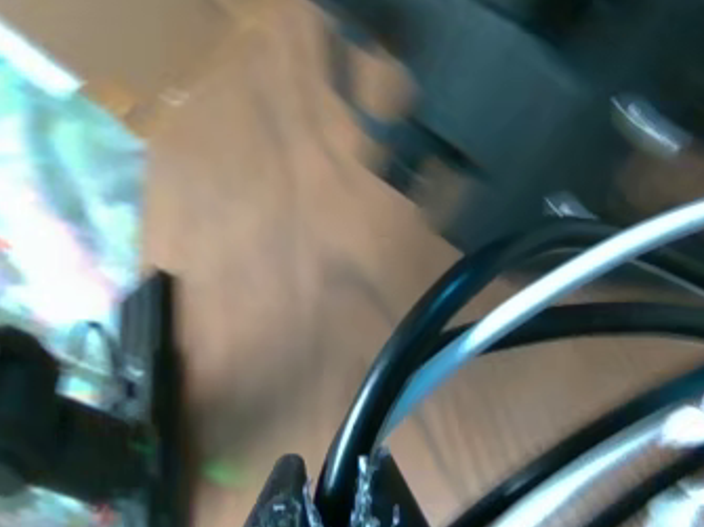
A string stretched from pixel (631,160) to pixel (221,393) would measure 16.9 in.
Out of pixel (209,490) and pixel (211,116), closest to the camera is pixel (209,490).
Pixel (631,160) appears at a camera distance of 4.6 in.
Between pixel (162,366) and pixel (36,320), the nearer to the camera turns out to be pixel (162,366).
